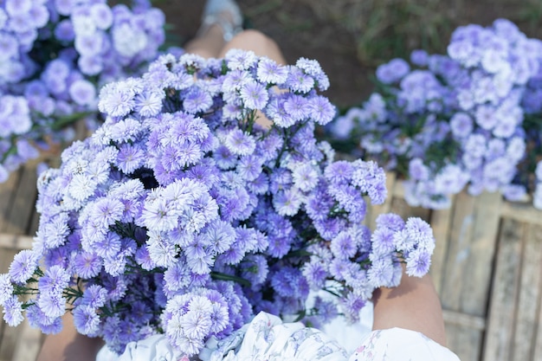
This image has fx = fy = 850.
<question>Is the gap between the camera and the bouquet of purple flowers @ column 456, row 116 smaller than 0.55 meters?</question>
<answer>no</answer>
<question>Check whether the distance from the camera to the purple aster flower @ column 23, row 266 is below 2 meters.</question>
<answer>yes</answer>
<question>Looking at this photo, what's the depth of the spot at pixel column 441, row 89? I need it in m. Round it.</question>
<answer>Maybe 1.4 meters.</answer>
<question>For the spot at pixel column 400, row 3 and the spot at pixel column 227, row 151, which is farther from the camera?</question>
<answer>The spot at pixel column 400, row 3 is the more distant one.</answer>
<question>Find the distance between the spot at pixel column 429, row 300 and the camera. I need it in m. Round it.</question>
<answer>The depth is 1.0 meters.</answer>
<question>how far between the purple aster flower @ column 23, row 266 and the spot at pixel column 441, row 89
I need it in m. Round it.</question>
<answer>About 0.7 meters, straight-line.</answer>
